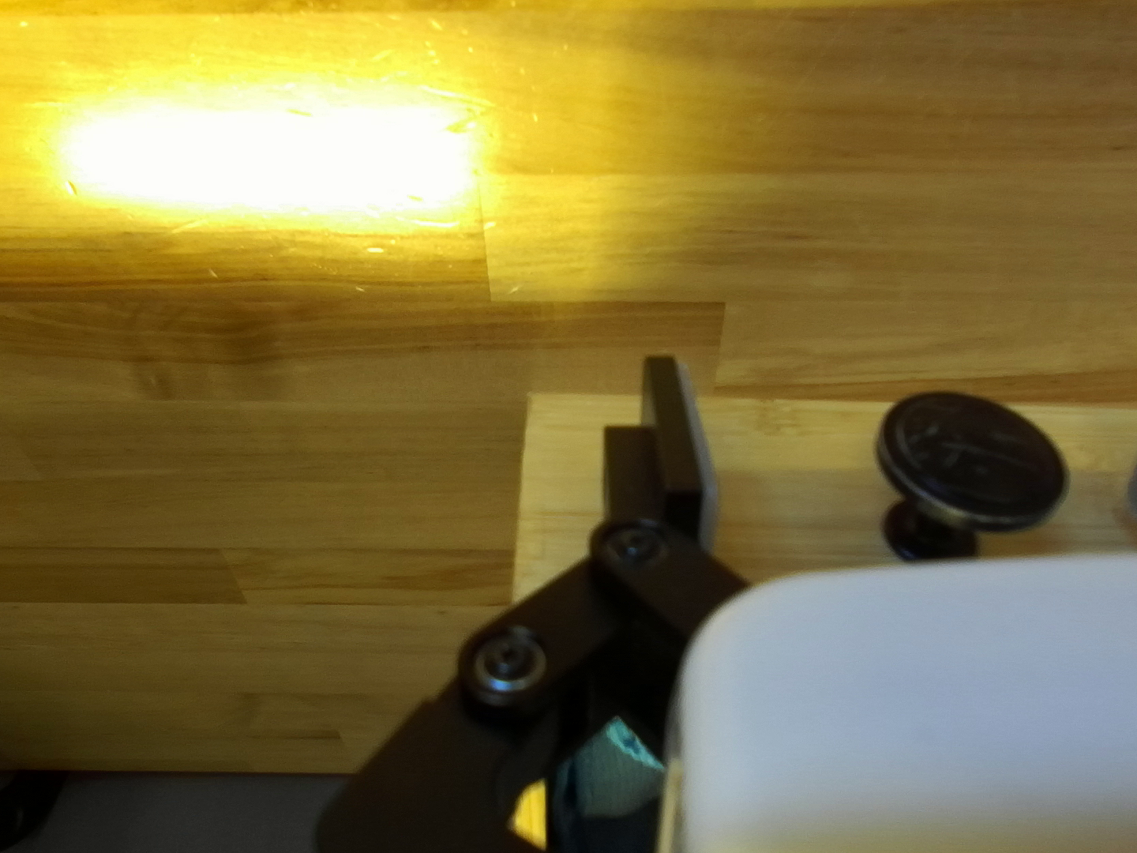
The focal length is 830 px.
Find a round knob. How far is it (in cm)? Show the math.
Pixel: (971, 463)
Endpoints: (889, 480), (1063, 462)
Span in pixels = √((1063 − 889)² + (480 − 462)²) = 175 px
Actual span ≈ 2.9 cm
Depth = focal length × actual span / span in pixels = 830 × 2.9 / 175 = 13.8 cm
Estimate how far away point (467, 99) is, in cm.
22.7
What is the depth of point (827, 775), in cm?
6.2
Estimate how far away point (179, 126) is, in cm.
23.4
